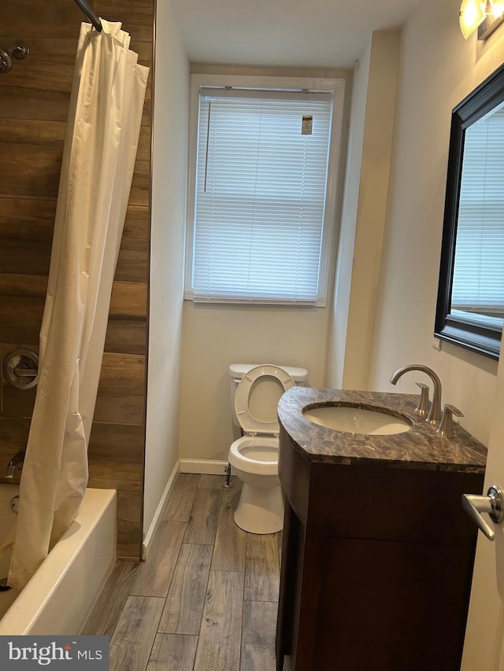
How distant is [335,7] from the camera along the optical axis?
1.90 m

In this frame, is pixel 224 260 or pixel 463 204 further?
pixel 224 260

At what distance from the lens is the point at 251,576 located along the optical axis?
1.93 metres

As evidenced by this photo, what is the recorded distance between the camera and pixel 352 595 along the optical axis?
1.12 m

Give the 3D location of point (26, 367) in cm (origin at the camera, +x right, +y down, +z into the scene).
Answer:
(-94, 13, 179)

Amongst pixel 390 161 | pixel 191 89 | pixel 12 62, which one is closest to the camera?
pixel 12 62

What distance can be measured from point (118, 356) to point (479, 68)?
1.63 meters

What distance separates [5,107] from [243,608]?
220cm

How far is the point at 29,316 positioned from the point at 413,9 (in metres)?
2.11

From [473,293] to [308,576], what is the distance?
0.91 m

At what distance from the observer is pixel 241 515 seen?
231 cm

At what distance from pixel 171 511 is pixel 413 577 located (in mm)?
1616

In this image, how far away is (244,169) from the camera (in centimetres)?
267

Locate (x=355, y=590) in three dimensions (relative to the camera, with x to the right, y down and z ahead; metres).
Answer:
(0.27, 0.66, 1.11)

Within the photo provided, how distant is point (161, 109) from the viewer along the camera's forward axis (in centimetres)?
192

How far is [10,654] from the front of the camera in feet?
3.64

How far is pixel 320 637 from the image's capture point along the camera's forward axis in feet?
3.74

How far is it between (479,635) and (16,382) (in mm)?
1745

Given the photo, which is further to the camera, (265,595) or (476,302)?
(265,595)

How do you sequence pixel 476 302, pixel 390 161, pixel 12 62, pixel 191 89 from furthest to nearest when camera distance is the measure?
pixel 191 89 → pixel 390 161 → pixel 12 62 → pixel 476 302

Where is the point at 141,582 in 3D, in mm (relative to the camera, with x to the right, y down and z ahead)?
(-474, 1060, 1844)

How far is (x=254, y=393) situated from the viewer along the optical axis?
2561 millimetres
